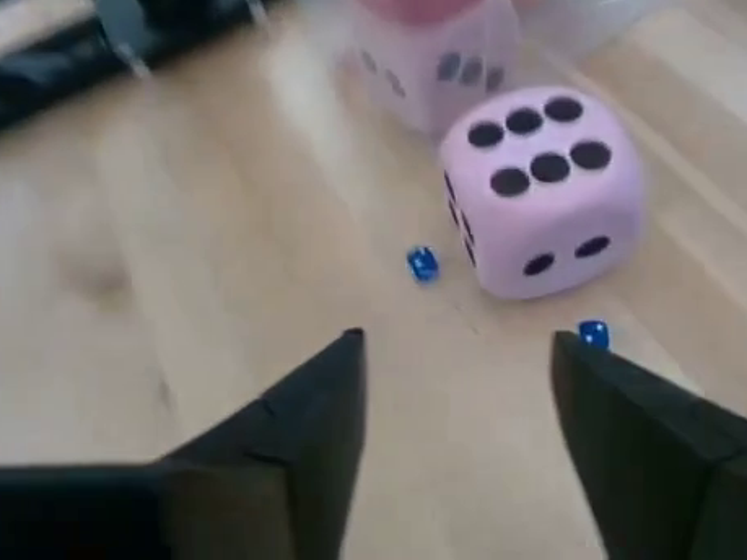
Going by the photo, to move the pink die at x=539, y=158 to where the small blue die at x=423, y=264 is, would you go right or left? -> Left.
The small blue die at x=423, y=264 stays where it is. Does the pink die at x=539, y=158 need to move up or down in the image to get there? -> Down.
To get to the dice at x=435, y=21, does the small blue die at x=423, y=264 need to travel up or down in the frame? -> Up.
If we drive the gripper forward 0.082 m, do the fingertips stop short of the point where they'd be even with the pink die at x=539, y=158? Yes or no? -> Yes.
